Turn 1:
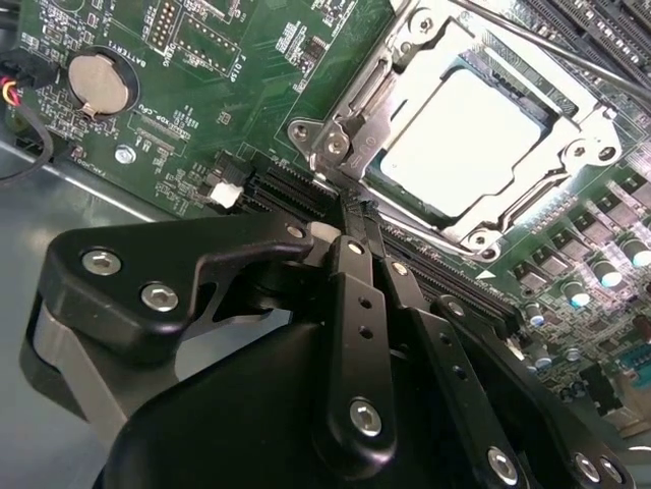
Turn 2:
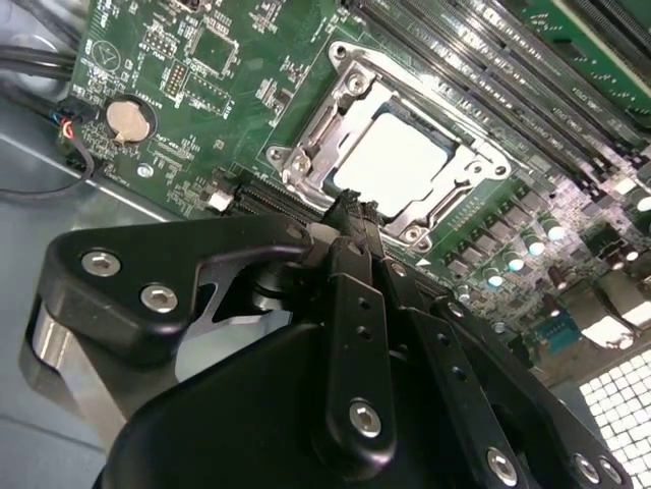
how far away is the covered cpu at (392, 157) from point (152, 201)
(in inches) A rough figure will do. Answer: 5 in
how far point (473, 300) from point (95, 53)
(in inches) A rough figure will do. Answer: 9 in
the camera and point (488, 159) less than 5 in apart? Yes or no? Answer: no
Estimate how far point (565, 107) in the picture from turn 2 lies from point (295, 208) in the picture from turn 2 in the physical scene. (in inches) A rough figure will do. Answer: 5 in
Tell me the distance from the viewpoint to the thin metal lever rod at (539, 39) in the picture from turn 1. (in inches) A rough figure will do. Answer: 5 in
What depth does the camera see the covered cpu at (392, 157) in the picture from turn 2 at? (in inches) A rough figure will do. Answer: 7 in
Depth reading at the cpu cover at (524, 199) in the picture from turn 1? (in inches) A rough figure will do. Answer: 6 in
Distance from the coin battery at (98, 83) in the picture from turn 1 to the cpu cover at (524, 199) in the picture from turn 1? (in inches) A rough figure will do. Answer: 6 in
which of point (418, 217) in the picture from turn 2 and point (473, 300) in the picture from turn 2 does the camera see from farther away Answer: point (473, 300) in the picture from turn 2
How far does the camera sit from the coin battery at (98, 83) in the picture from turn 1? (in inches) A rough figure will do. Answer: 5 in
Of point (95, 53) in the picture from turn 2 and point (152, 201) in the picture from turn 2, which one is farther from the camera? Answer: point (152, 201) in the picture from turn 2
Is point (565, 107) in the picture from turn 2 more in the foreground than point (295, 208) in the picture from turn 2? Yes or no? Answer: yes
